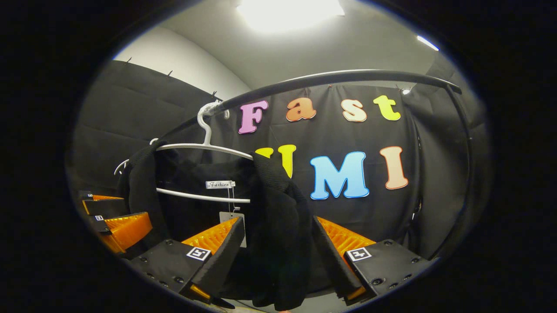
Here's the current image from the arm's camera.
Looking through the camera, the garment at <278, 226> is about 189 mm away.
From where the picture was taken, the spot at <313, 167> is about 817 mm away.
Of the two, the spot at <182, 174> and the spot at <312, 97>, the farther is the spot at <312, 97>.
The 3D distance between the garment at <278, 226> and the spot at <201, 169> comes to 186 mm.
